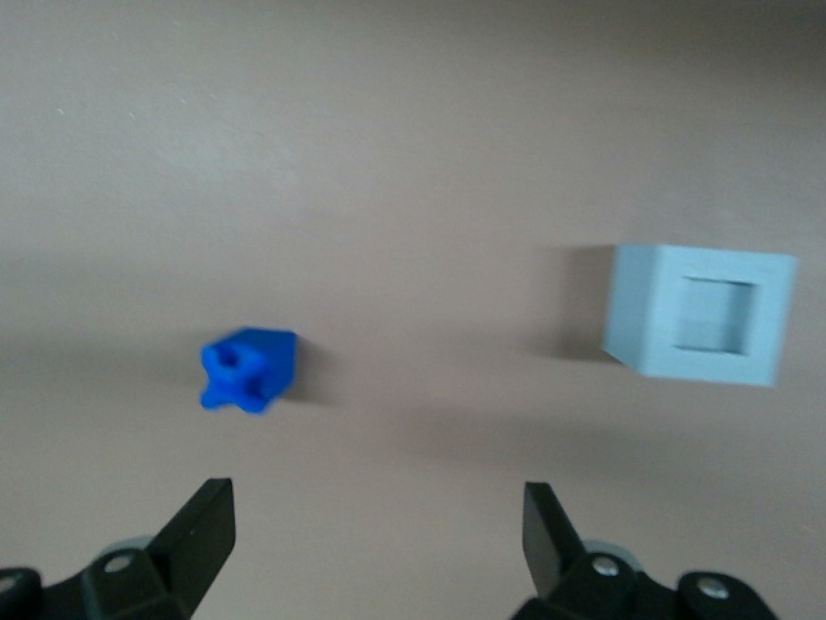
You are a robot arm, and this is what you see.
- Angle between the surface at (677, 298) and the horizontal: 5°
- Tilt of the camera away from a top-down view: 8°
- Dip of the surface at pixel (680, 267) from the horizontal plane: 18°
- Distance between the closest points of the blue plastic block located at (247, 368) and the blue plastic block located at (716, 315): 25.4 cm
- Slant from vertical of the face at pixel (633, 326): 2°
